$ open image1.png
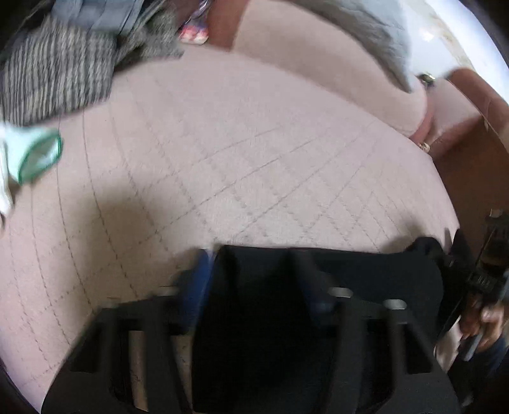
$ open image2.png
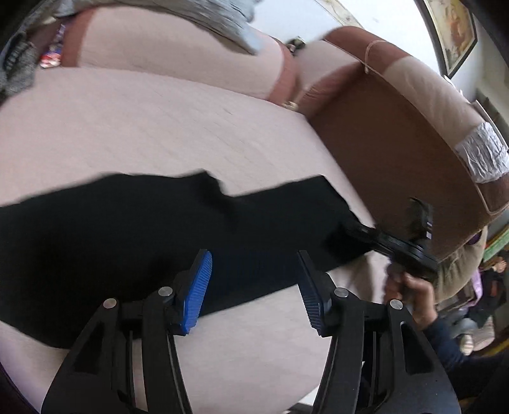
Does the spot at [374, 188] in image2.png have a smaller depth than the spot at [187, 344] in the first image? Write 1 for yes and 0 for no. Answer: 0
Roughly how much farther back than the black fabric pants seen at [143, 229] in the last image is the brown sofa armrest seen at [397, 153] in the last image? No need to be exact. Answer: approximately 29 centimeters
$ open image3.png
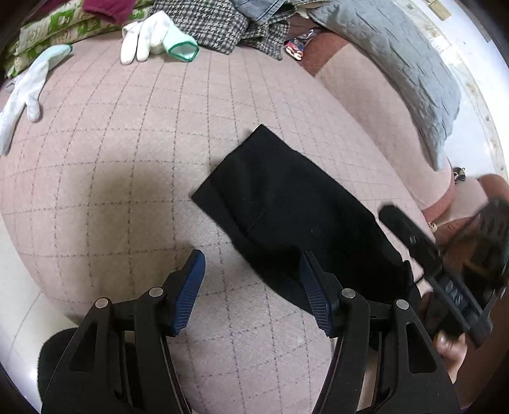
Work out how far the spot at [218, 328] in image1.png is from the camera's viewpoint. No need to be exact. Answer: approximately 9 centimeters
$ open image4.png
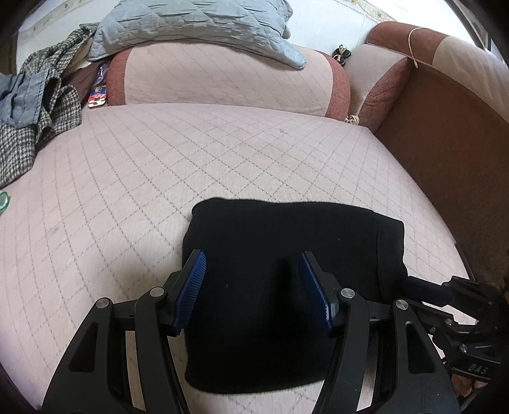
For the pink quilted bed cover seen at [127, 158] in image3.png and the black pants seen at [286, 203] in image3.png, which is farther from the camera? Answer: the black pants
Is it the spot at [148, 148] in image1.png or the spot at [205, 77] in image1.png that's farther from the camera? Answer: the spot at [205, 77] in image1.png
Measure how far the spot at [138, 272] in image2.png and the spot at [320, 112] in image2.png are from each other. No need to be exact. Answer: approximately 82 centimeters
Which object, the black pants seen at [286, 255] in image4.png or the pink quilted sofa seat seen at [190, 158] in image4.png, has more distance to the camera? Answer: the pink quilted sofa seat
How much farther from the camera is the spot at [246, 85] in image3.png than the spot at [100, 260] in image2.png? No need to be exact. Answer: 12 centimeters
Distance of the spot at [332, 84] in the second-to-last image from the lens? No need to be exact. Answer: approximately 47 centimeters
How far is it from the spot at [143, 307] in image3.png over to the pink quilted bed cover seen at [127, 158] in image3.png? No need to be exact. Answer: approximately 12 centimeters
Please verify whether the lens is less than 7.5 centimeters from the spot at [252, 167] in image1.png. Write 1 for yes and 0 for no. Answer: 0
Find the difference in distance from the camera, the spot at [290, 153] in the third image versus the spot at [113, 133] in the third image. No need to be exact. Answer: approximately 6 centimeters
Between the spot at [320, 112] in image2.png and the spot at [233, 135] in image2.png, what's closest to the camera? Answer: the spot at [233, 135] in image2.png
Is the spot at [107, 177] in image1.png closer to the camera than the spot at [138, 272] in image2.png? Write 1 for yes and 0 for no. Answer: 1
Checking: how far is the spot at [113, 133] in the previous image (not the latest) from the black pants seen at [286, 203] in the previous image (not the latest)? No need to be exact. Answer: approximately 17 centimeters
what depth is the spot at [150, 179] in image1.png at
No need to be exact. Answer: approximately 14 centimeters
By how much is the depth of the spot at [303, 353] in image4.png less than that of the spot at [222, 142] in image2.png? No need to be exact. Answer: 23 centimeters
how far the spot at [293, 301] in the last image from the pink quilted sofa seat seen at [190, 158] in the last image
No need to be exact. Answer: approximately 24 centimeters
